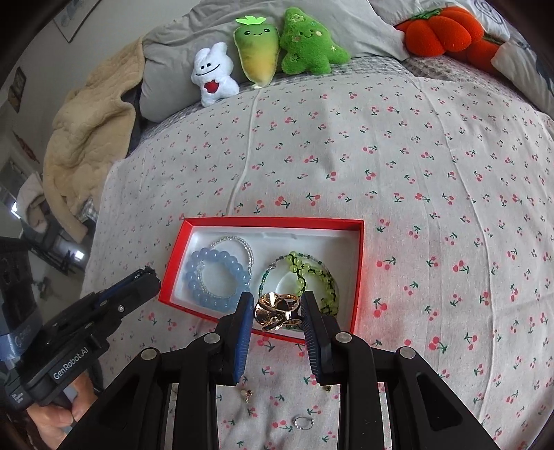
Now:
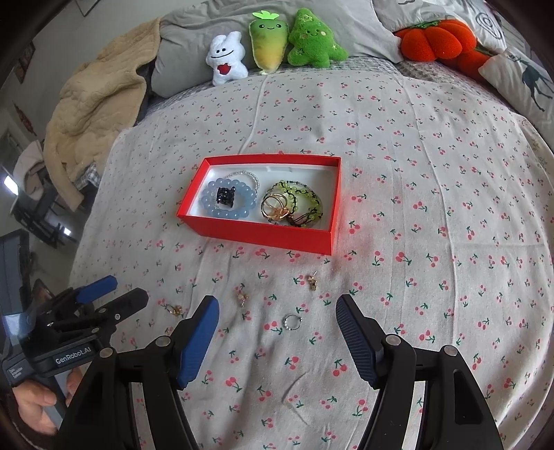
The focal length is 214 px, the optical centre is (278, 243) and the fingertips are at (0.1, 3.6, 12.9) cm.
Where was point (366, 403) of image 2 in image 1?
out of view
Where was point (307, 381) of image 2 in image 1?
out of view
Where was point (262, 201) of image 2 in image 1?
[258, 288]
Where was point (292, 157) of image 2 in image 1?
[294, 219]
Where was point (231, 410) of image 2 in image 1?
out of view
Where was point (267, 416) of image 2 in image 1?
out of view
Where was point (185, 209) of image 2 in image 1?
[167, 290]
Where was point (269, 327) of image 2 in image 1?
[277, 425]
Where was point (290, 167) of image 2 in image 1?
[293, 233]
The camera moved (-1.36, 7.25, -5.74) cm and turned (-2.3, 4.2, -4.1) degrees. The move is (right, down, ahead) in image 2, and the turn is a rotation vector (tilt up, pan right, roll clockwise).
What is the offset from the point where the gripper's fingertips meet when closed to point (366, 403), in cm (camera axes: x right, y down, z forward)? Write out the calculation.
Match in image 1: out of view, so can't triangulate
Depth ≈ 13.7 cm
Right of the camera ≈ 7.8 cm
Down from the camera ≈ 14.1 cm
From the fingertips = (right, down, depth) - fingertips = (7.8, 14.1, 13.7) - (0.1, 3.6, 12.9) = (7.7, 10.5, 0.8) cm
Is that point where the fingertips would close? no
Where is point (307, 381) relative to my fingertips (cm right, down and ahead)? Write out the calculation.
Match in image 1: out of view, so can't triangulate
Depth ≈ 16.4 cm
Right of the camera ≈ 2.7 cm
Down from the camera ≈ 12.6 cm
From the fingertips = (right, down, depth) - fingertips = (2.7, 12.6, 16.4) - (0.1, 3.6, 12.9) = (2.6, 9.0, 3.5) cm
Is that point where the fingertips would close? no
